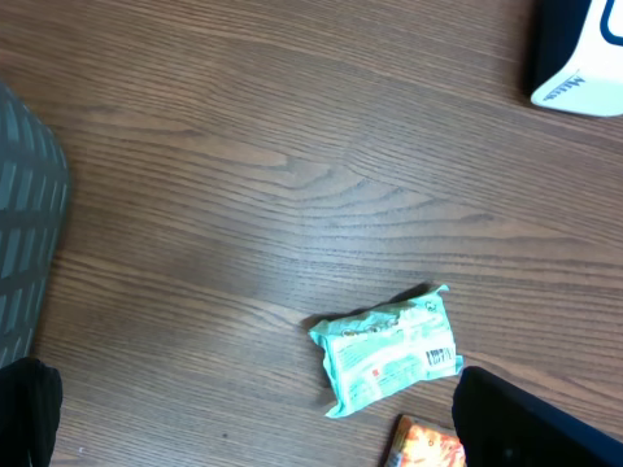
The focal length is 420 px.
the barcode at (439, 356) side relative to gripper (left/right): right
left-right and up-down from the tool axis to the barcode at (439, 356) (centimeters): 15.1 to the right and 16.8 down
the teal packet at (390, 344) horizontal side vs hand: right
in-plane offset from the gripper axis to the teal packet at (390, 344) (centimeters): 10.7 to the right and 15.3 down
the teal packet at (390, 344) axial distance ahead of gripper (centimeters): 19.1
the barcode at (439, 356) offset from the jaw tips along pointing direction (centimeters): 19.4
